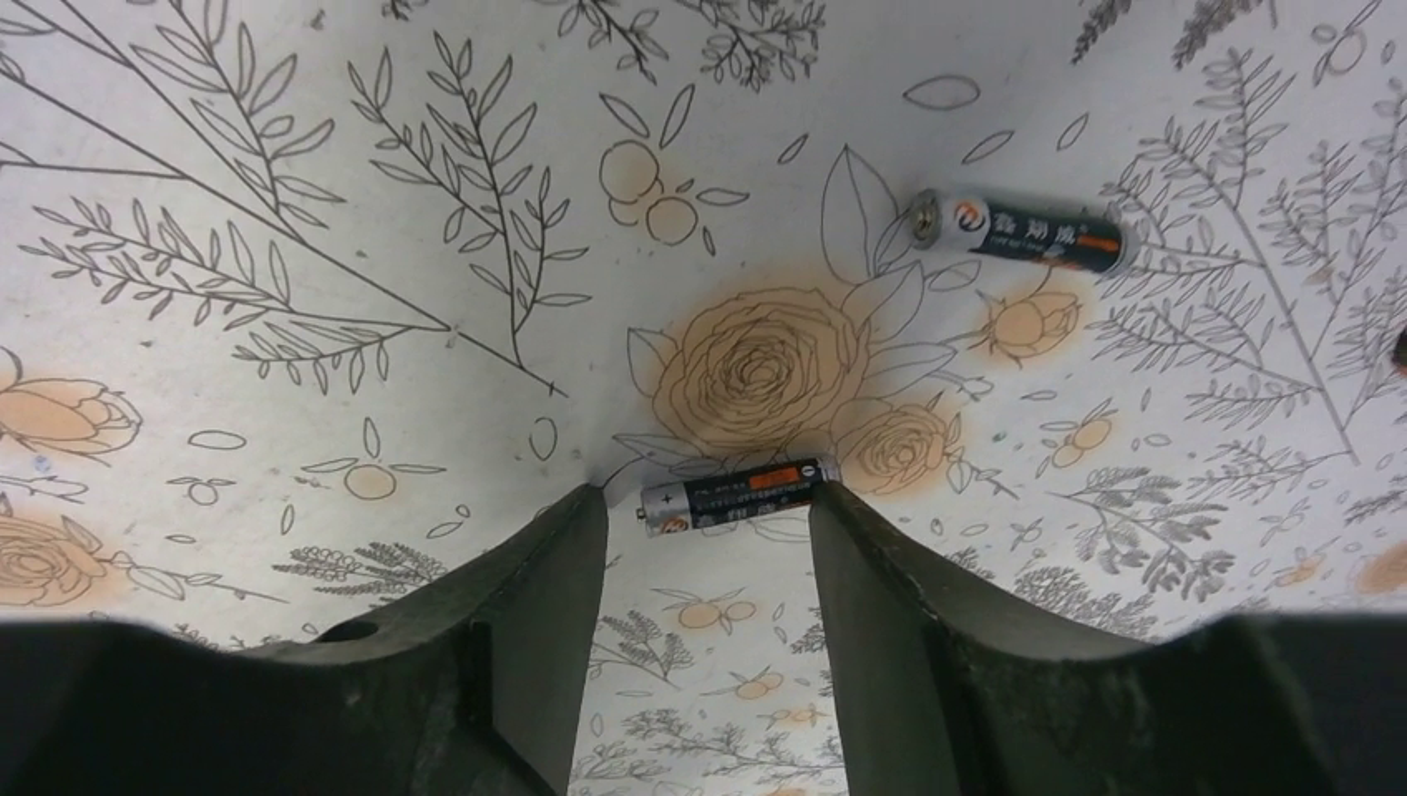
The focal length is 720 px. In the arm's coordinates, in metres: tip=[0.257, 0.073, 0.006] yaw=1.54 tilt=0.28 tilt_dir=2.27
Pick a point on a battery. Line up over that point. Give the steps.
Battery: at (740, 496)
Where the gripper would land: (705, 489)
Error right in the image: about 0.008 m
Error up in the image: about -0.003 m
Image right, in the arm's axes = (cos(yaw), sin(yaw)) = (cos(1.54), sin(1.54)) = (0.031, 1.000)
Image up, in the arm's axes = (-sin(yaw), cos(yaw)) = (-1.000, 0.031)
Move = error right * image right + error up * image up = 0.008 * (0.031, 1.000) + (-0.003) * (-1.000, 0.031) = (0.003, 0.008) m
Goal = tip + move = (0.257, 0.073) + (0.003, 0.008) = (0.260, 0.081) m
Length of the move = sqrt(0.003^2 + 0.008^2) = 0.009 m
Lined up already (within 0.02 m)? 0.009 < 0.02, so yes
